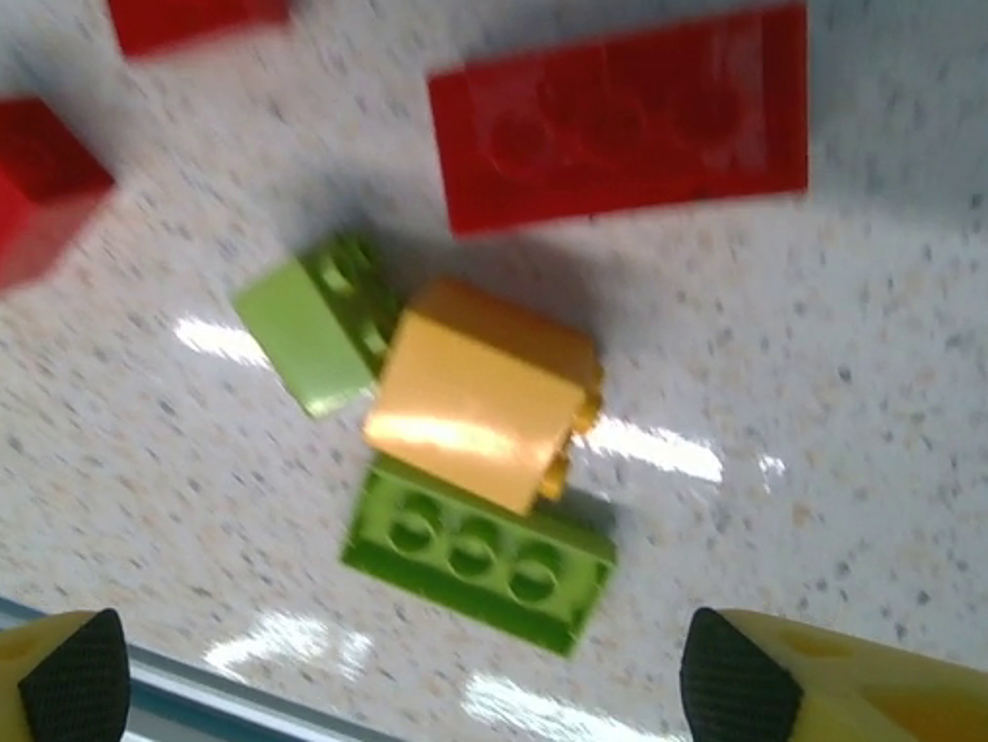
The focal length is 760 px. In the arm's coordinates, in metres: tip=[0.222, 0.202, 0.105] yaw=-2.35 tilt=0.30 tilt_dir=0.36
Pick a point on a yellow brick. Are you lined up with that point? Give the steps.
Yellow brick: at (488, 387)
Spot straight below the gripper: (489, 432)
Gap right in the picture ≈ -0.001 m
Gap up in the picture ≈ 0.010 m
Picture right, in the arm's axes = (cos(yaw), sin(yaw)) = (cos(-2.35), sin(-2.35)) = (-0.703, -0.711)
Picture up, in the arm's axes = (-sin(yaw), cos(yaw)) = (0.711, -0.703)
Move = gap right × picture right + gap up × picture up = -0.001 × (-0.703, -0.711) + 0.010 × (0.711, -0.703) = (0.008, -0.006) m
Goal = tip + move = (0.222, 0.202) + (0.008, -0.006) = (0.230, 0.196) m
Length of the move = √(0.008² + (-0.006)²) = 0.010 m
Lined up (within 0.02 m)? 0.010 < 0.02, so yes
